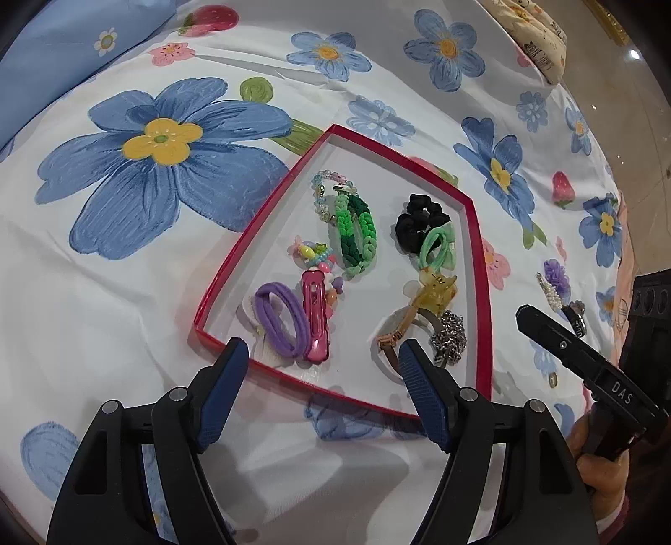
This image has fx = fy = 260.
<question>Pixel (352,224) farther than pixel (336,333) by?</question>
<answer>38 millimeters</answer>
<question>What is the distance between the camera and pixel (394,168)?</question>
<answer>305 millimeters</answer>
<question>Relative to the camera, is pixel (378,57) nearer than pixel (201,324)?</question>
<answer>no</answer>
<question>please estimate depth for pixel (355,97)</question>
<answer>328 millimeters</answer>
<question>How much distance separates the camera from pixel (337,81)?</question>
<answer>320 millimeters</answer>
